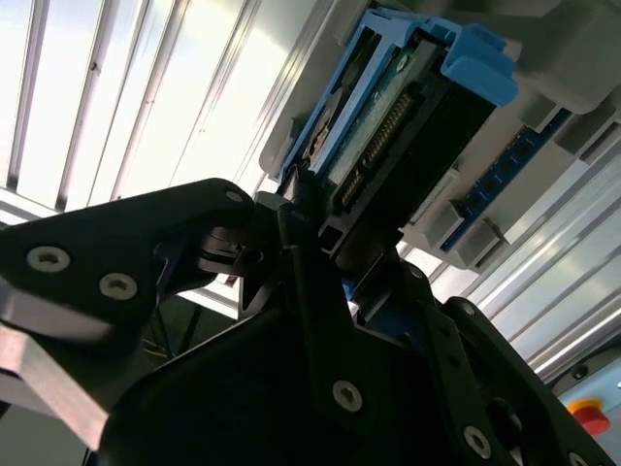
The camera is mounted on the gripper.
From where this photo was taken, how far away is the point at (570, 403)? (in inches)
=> 15.0
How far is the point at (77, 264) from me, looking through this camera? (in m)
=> 0.068
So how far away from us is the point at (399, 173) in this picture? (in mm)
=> 106
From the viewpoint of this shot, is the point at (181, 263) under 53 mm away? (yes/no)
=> No
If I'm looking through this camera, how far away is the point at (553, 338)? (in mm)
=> 394
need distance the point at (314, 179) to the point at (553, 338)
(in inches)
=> 14.6
